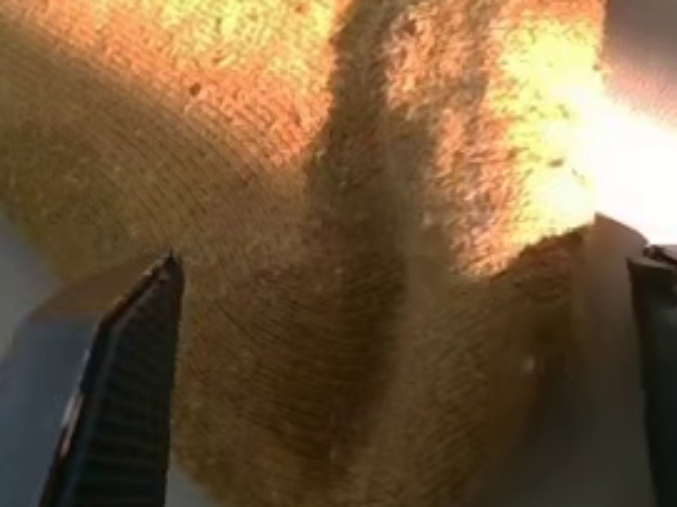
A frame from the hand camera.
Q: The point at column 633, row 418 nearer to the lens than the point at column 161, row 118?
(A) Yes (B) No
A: (A) Yes
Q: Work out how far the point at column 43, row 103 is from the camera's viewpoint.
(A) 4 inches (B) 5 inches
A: (B) 5 inches
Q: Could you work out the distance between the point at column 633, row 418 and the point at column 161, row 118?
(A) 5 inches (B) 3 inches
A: (B) 3 inches
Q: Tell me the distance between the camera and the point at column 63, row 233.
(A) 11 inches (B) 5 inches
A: (B) 5 inches
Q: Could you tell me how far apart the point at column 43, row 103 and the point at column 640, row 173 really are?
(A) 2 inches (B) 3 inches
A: (B) 3 inches
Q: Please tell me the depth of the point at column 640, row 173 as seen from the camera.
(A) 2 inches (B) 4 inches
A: (B) 4 inches
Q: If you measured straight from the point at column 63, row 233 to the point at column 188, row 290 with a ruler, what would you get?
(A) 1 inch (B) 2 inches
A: (A) 1 inch
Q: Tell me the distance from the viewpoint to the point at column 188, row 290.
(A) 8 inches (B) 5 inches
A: (B) 5 inches
